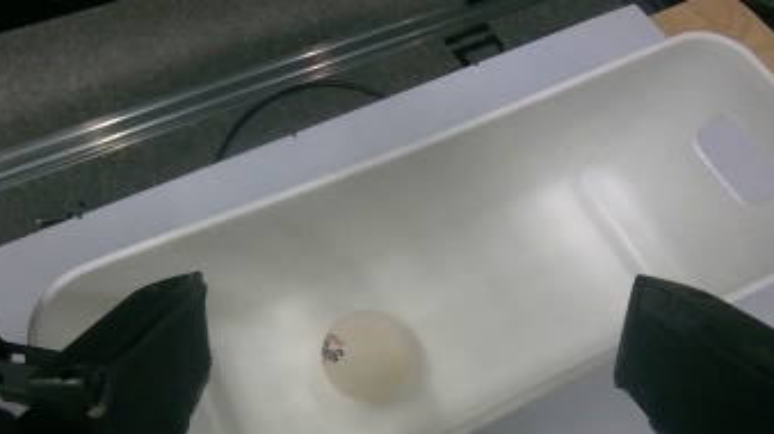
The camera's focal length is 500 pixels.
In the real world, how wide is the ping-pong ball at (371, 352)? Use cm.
5.1cm.
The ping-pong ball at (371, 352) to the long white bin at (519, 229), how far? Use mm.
105mm.
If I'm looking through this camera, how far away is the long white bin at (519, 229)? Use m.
0.269m.
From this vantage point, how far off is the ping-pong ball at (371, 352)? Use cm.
24.4cm.
